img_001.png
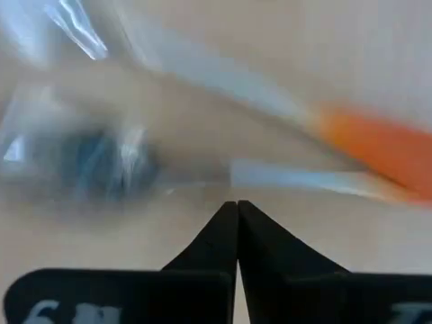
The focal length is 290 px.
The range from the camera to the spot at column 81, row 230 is 11.4 cm.
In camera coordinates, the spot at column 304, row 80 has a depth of 10.7 cm.
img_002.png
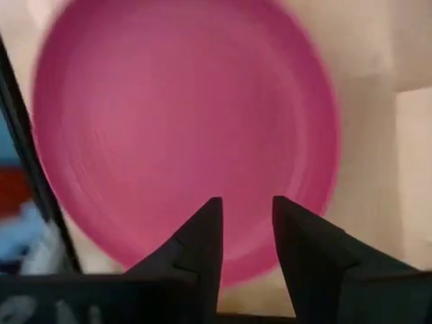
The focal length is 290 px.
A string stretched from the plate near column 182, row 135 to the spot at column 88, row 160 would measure 9.3 cm.
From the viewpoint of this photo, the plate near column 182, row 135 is 22.7 cm away.
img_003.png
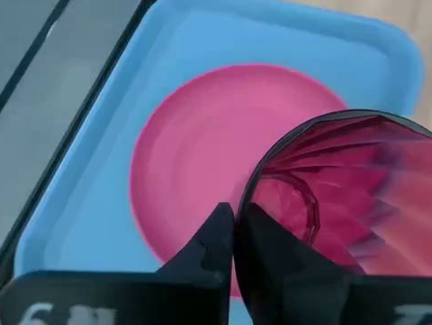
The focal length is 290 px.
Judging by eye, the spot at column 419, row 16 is 37.0 cm from the camera.
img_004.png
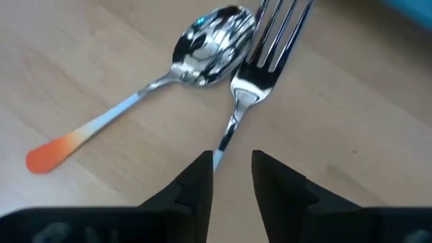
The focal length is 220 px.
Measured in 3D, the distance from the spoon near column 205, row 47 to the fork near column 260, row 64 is 3.2 cm.
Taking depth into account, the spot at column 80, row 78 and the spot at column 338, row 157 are 16.1 cm apart.
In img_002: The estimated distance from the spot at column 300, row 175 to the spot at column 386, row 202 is 6.0 cm.
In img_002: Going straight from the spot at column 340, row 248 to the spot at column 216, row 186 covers 16.3 cm.
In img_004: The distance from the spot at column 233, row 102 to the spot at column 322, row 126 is 4.9 cm.
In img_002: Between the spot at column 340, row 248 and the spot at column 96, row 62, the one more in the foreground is the spot at column 340, row 248.
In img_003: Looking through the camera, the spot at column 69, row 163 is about 35.2 cm away.
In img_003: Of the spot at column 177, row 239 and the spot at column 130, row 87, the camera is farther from the spot at column 130, row 87.
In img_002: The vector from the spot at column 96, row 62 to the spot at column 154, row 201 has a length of 12.2 cm.
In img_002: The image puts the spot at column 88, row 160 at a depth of 25.7 cm.
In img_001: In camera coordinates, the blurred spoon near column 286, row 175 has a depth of 11.5 cm.
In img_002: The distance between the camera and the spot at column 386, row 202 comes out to 19.5 cm.
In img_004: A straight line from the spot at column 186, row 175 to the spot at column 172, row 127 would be 5.8 cm long.
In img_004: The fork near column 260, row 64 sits 12.0 cm from the camera.
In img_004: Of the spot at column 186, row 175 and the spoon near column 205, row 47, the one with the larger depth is the spoon near column 205, row 47.
